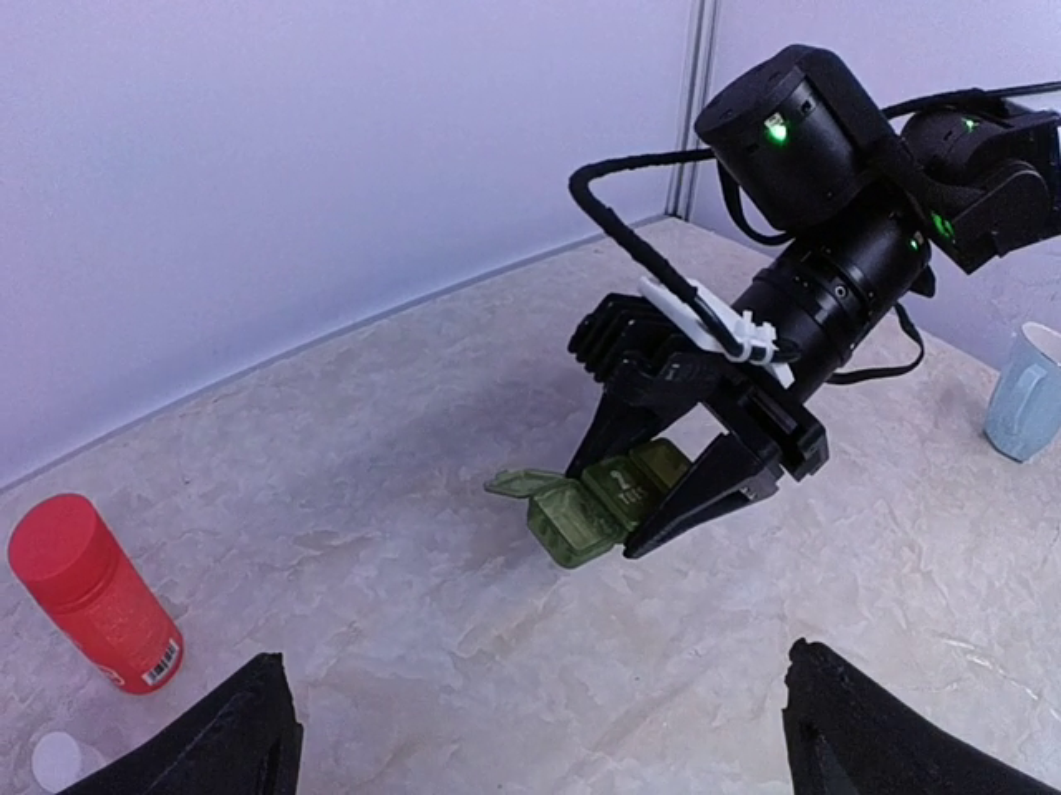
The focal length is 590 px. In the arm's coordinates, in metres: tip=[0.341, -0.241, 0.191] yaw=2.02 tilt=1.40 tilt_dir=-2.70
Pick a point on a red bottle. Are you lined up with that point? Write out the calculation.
Red bottle: pixel (68, 558)
Where the gripper would land if it went straight down: below the image
Offset right in the image ≈ -0.191 m
Offset up in the image ≈ 0.066 m
Image right, in the arm's axes = (cos(yaw), sin(yaw)) = (cos(2.02), sin(2.02)) = (-0.434, 0.901)
Image up, in the arm's axes = (-sin(yaw), cos(yaw)) = (-0.901, -0.434)
Move = offset right · image right + offset up · image up = -0.191 · (-0.434, 0.901) + 0.066 · (-0.901, -0.434) = (0.023, -0.201) m
New position = tip + move = (0.341, -0.241) + (0.023, -0.201) = (0.364, -0.442) m
Distance to move = √(0.023² + (-0.201)²) = 0.202 m
Lined up (within 0.02 m)? 0.202 ≥ 0.02, so no
